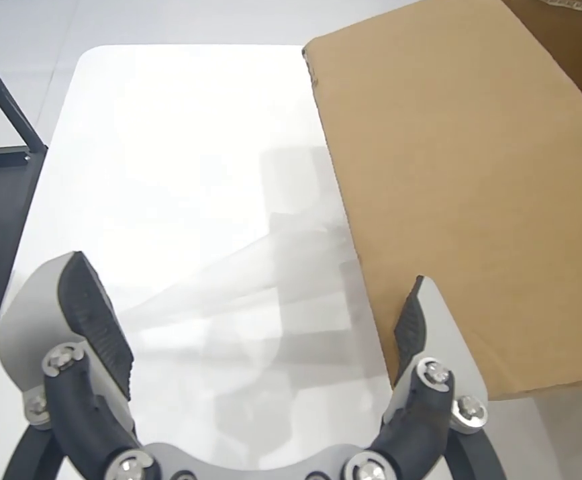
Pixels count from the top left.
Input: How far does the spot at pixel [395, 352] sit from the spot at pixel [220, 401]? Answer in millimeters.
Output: They're about 141 millimeters apart.
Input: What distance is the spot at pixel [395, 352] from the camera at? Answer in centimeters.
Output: That's 12.3 centimeters.
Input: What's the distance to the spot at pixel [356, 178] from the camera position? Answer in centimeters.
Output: Looks like 16.4 centimeters.
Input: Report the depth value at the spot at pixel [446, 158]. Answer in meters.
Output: 0.158 meters.
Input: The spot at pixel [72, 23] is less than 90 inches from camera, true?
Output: Yes.
